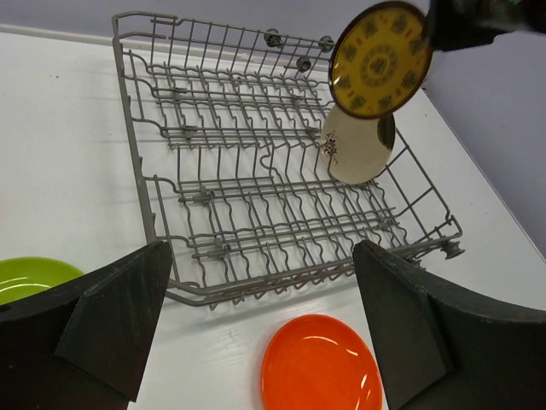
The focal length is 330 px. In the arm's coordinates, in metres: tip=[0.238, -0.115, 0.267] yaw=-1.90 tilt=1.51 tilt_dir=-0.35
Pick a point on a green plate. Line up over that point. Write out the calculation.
Green plate: pixel (26, 277)
Where the gripper would land: (187, 360)
Error right in the image ≈ -0.172 m
Error up in the image ≈ 0.063 m
Image right, in the arm's axes = (cos(yaw), sin(yaw)) = (cos(-1.90), sin(-1.90)) = (-0.323, -0.946)
Image up, in the arm's axes = (-sin(yaw), cos(yaw)) = (0.946, -0.323)
Move = error right × image right + error up × image up = -0.172 × (-0.323, -0.946) + 0.063 × (0.946, -0.323) = (0.115, 0.142) m
Goal = tip + move = (0.238, -0.115) + (0.115, 0.142) = (0.353, 0.027) m
Distance to move = √(0.115² + 0.142²) = 0.183 m
Lined up to begin with (within 0.02 m)? 0.183 ≥ 0.02, so no
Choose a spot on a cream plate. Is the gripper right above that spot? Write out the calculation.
Cream plate: pixel (357, 145)
Where the gripper would land: (187, 360)
Error right in the image ≈ 0.216 m
Error up in the image ≈ 0.326 m
Image right, in the arm's axes = (cos(yaw), sin(yaw)) = (cos(-1.90), sin(-1.90)) = (-0.323, -0.946)
Image up, in the arm's axes = (-sin(yaw), cos(yaw)) = (0.946, -0.323)
Move = error right × image right + error up × image up = 0.216 × (-0.323, -0.946) + 0.326 × (0.946, -0.323) = (0.239, -0.310) m
Goal = tip + move = (0.238, -0.115) + (0.239, -0.310) = (0.477, -0.425) m
Distance to move = √(0.239² + (-0.310)²) = 0.391 m
Lined up (within 0.02 m)? 0.391 ≥ 0.02, so no
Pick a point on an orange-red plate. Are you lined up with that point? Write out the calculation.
Orange-red plate: pixel (317, 366)
Where the gripper would land: (187, 360)
Error right in the image ≈ 0.151 m
Error up in the image ≈ 0.002 m
Image right, in the arm's axes = (cos(yaw), sin(yaw)) = (cos(-1.90), sin(-1.90)) = (-0.323, -0.946)
Image up, in the arm's axes = (-sin(yaw), cos(yaw)) = (0.946, -0.323)
Move = error right × image right + error up × image up = 0.151 × (-0.323, -0.946) + 0.002 × (0.946, -0.323) = (-0.047, -0.143) m
Goal = tip + move = (0.238, -0.115) + (-0.047, -0.143) = (0.191, -0.258) m
Distance to move = √((-0.047)² + (-0.143)²) = 0.151 m
Lined up (within 0.02 m)? 0.151 ≥ 0.02, so no
